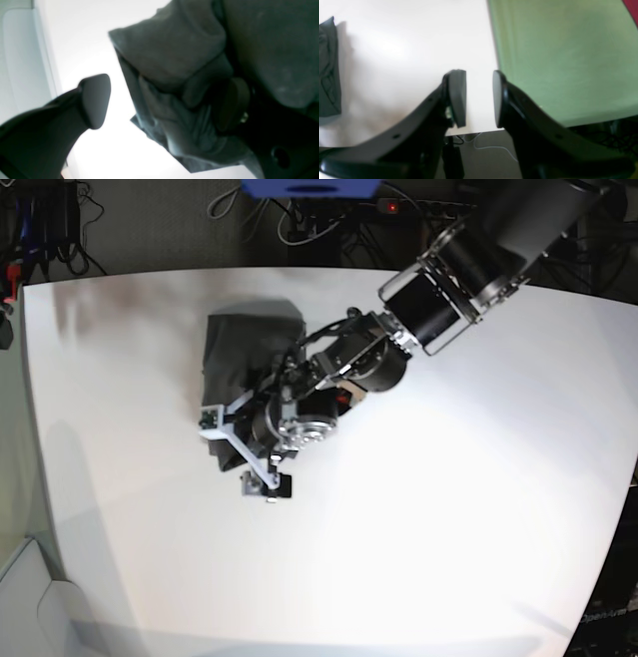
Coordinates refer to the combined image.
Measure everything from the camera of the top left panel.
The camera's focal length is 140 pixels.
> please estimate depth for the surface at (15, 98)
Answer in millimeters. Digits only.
420
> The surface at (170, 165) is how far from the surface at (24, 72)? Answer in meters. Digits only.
0.533
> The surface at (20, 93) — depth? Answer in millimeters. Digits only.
429
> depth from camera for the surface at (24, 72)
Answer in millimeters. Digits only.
423
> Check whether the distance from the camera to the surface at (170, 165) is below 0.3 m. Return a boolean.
true
